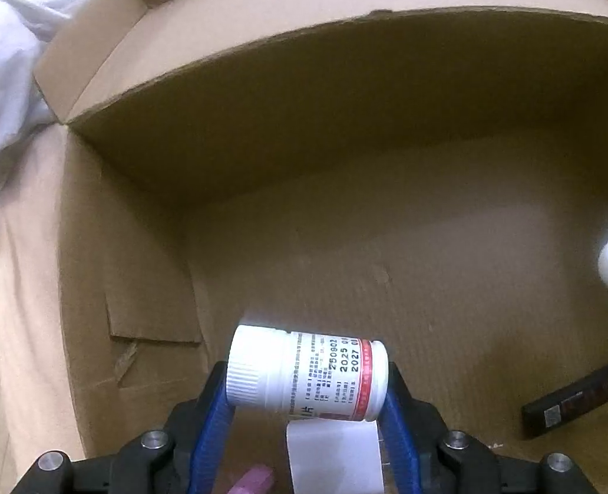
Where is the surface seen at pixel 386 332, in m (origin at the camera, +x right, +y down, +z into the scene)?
(0.042, 0.043, 0.177)

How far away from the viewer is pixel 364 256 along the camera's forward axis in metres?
0.190

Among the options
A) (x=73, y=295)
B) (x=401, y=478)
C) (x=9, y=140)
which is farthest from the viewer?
(x=9, y=140)

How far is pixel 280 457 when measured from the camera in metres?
0.163

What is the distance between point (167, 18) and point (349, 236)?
0.164 metres

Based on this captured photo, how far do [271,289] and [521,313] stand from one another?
13.6 centimetres

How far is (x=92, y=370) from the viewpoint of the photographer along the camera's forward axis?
9.9 centimetres

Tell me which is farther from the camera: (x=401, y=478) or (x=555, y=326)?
(x=555, y=326)

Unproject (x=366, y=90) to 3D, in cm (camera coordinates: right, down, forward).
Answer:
(2.6, -6.6, 14.1)

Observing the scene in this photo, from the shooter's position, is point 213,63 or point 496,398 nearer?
point 213,63

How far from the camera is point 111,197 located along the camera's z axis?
137 mm

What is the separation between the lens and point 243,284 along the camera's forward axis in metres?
0.196

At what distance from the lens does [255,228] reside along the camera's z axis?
20.3 centimetres

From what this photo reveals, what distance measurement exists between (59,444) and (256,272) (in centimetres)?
18.9

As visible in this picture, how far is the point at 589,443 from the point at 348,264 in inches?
6.92

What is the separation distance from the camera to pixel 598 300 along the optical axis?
160 mm

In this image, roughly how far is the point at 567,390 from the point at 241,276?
19.3 cm

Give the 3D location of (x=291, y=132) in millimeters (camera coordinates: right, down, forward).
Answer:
(-6, -52, 161)

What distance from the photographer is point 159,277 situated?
0.164 m

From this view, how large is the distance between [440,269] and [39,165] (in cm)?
40.9

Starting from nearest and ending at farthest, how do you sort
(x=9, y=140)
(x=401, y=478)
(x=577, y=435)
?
(x=401, y=478) → (x=577, y=435) → (x=9, y=140)

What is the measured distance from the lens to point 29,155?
339mm

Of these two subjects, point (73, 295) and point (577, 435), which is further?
point (577, 435)
